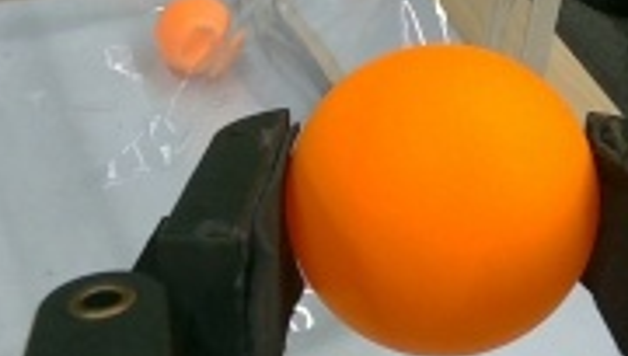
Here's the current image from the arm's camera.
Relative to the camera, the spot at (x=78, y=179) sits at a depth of 13.8 in.
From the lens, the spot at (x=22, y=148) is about 13.9 in away.
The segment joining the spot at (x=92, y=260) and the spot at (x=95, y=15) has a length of 5.6 in.
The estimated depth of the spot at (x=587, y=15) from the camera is 61.6 in.
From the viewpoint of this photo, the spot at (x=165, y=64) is 15.6 in away.
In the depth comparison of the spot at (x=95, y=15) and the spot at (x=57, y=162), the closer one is the spot at (x=57, y=162).
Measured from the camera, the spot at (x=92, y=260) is 13.0 in away.
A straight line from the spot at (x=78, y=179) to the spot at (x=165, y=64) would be 3.2 in long.
